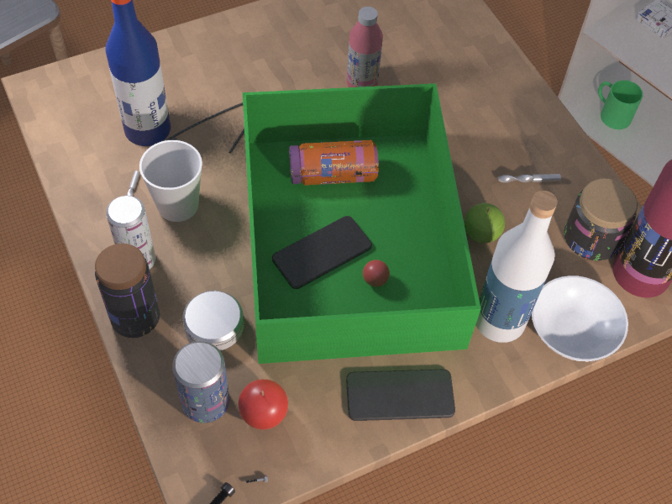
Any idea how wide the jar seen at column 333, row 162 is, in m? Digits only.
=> 0.06
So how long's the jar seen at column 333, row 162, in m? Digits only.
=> 0.14
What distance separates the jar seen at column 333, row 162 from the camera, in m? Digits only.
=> 1.49
